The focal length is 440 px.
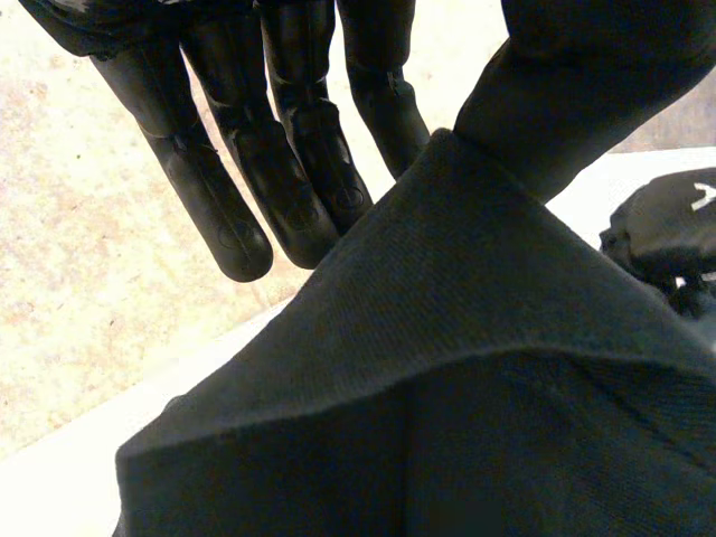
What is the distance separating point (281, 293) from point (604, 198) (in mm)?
521

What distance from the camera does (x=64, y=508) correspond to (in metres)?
0.436

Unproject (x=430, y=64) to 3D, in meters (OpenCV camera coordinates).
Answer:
(0.132, -0.386, 0.811)

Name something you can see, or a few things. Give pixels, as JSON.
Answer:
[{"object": "cloth", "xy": [448, 392]}]

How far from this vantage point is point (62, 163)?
0.560 metres

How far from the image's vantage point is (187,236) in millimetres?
651

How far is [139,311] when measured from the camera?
0.634 m

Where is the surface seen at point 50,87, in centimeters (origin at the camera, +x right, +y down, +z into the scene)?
(-38.4, -23.0, 54.3)

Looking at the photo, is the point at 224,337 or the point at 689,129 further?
the point at 689,129

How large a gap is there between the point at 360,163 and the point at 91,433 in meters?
0.570

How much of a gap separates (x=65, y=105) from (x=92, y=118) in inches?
1.22

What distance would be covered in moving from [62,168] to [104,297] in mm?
178

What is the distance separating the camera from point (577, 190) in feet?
2.324

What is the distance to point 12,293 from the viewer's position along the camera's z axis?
55.7cm

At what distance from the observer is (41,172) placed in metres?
0.552

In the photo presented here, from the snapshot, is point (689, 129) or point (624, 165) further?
point (689, 129)

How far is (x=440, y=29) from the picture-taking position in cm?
80.9
